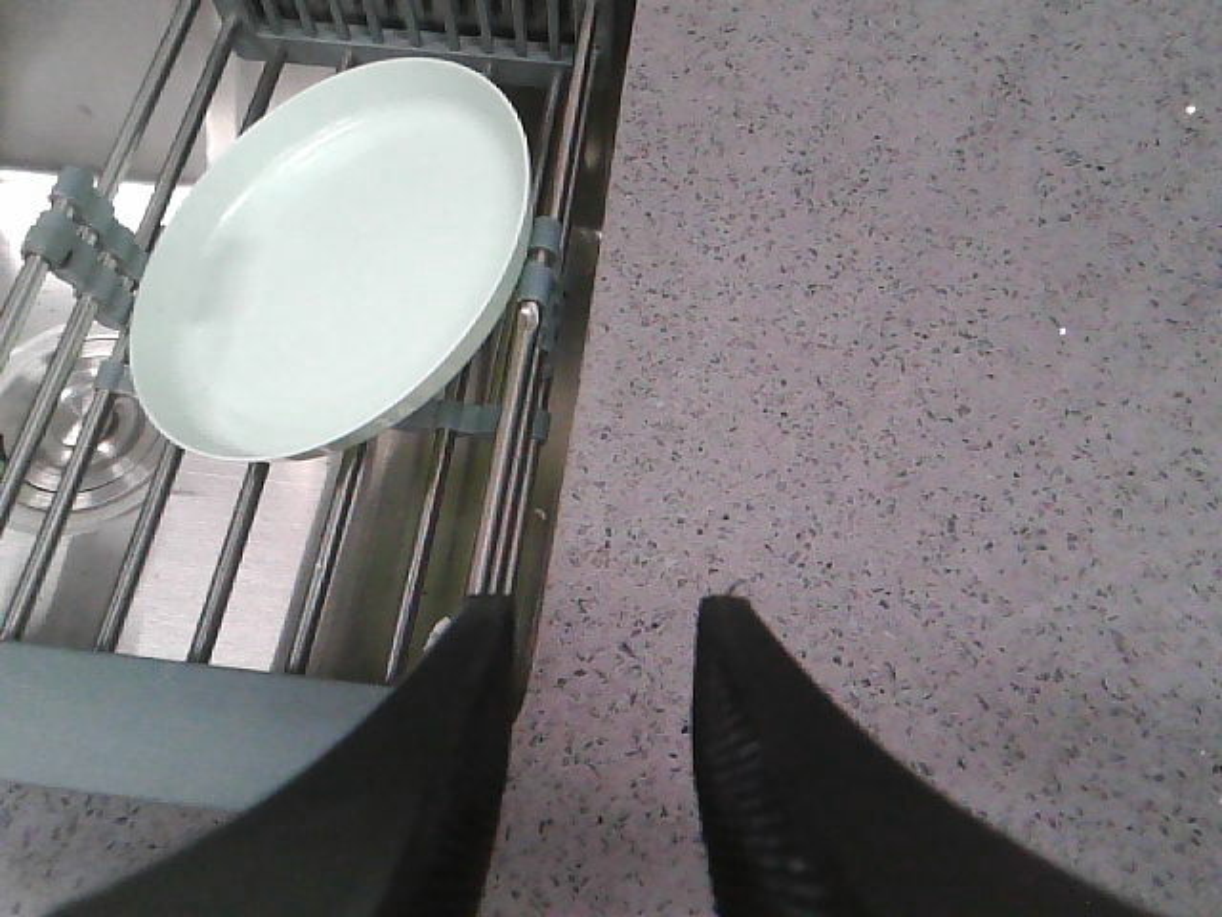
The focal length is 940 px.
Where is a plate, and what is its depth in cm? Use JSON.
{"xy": [337, 266], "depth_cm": 39.1}
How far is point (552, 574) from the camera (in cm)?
29.4
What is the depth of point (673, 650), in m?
0.282
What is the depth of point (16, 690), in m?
0.272
